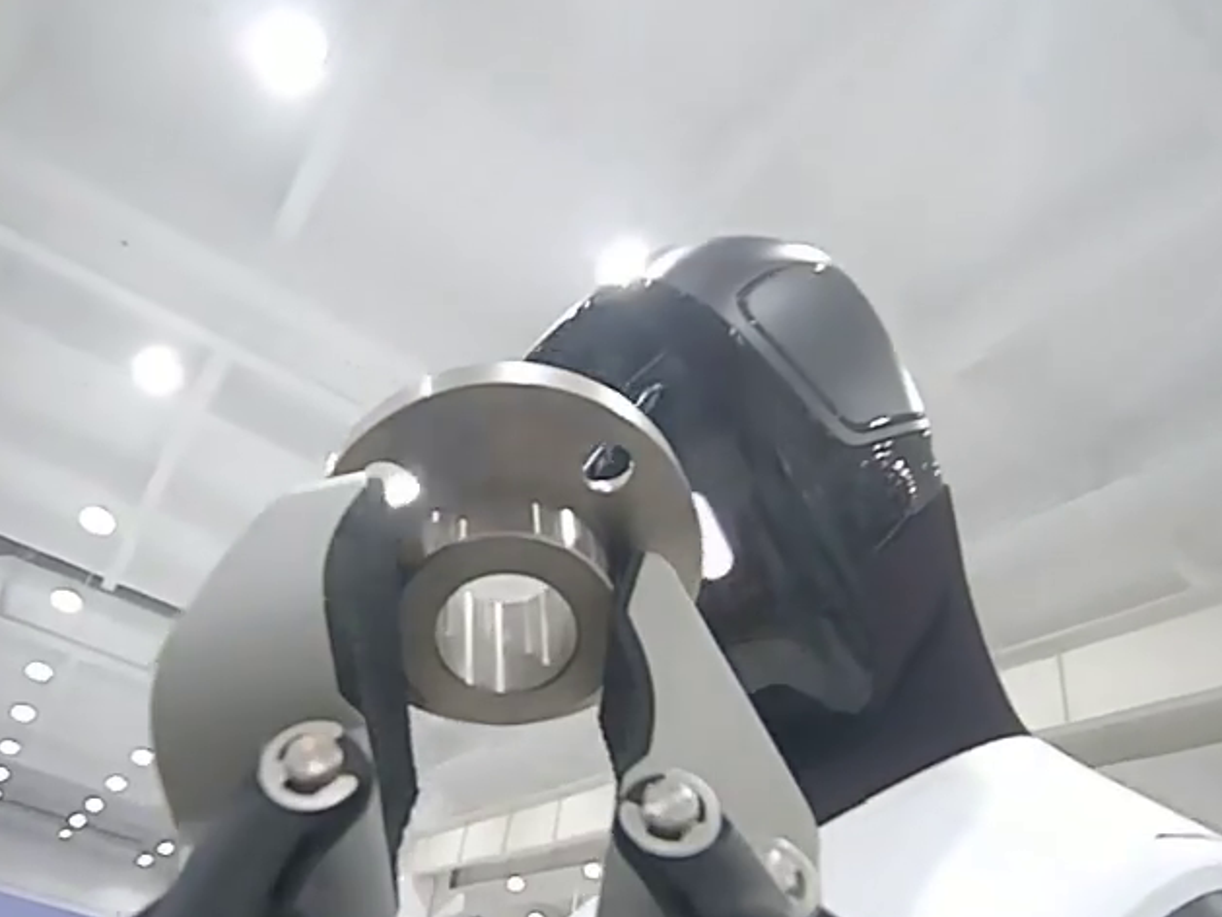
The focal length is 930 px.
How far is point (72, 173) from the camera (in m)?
5.302
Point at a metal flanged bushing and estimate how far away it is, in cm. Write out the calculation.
Pixel: (543, 480)
Edge pixels: (472, 370), (588, 702)
Apparent size = sqrt((588 - 472)^2 + (702 - 370)^2) = 352 px
Real size ≈ 5.2 cm
Distance from the camera = focal length * real size / apparent size = 930 * 5.2 / 352 = 13.7 cm
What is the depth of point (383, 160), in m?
4.983
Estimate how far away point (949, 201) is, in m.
4.706
